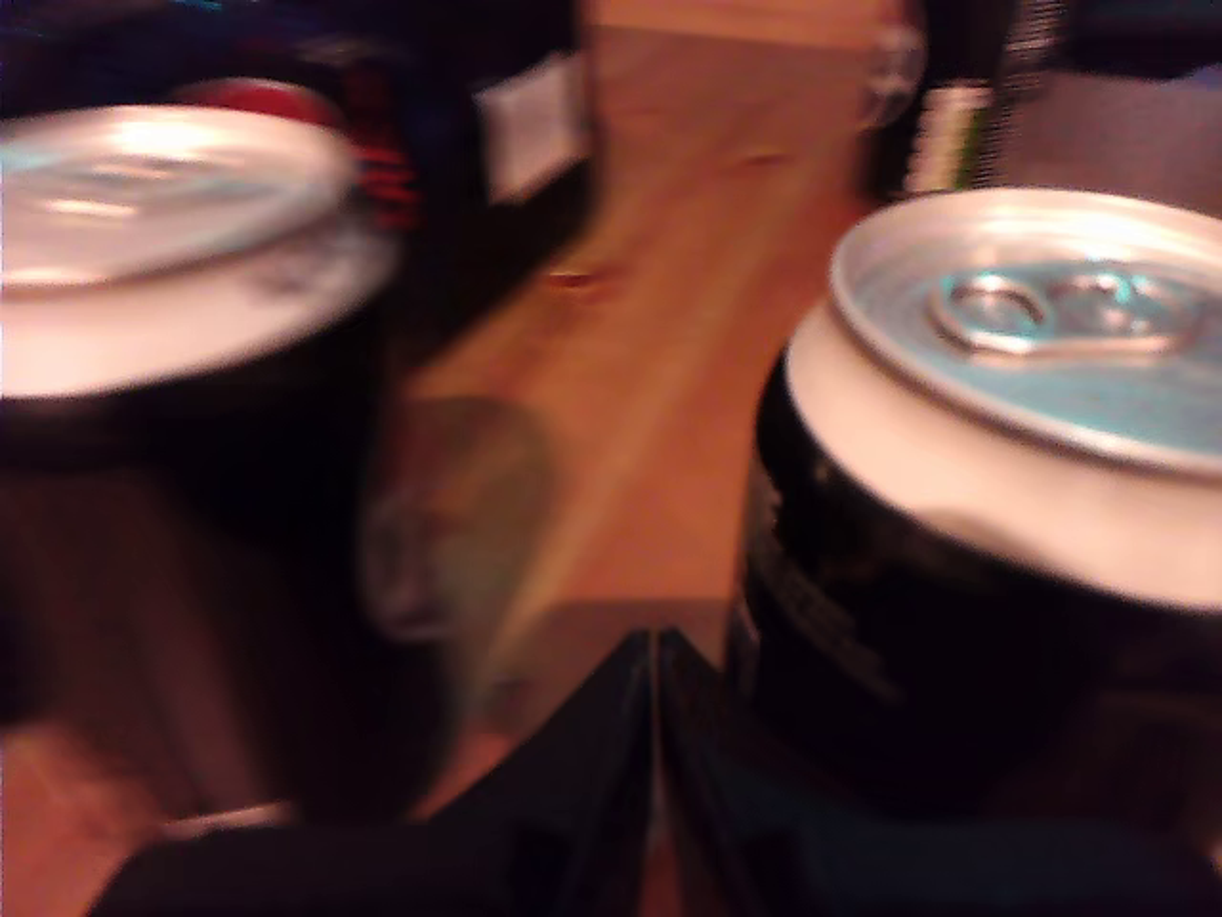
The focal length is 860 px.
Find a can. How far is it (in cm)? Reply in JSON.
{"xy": [193, 507], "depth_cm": 9.8}
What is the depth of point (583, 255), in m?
0.353
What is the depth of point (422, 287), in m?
0.267
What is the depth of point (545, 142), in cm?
31.5
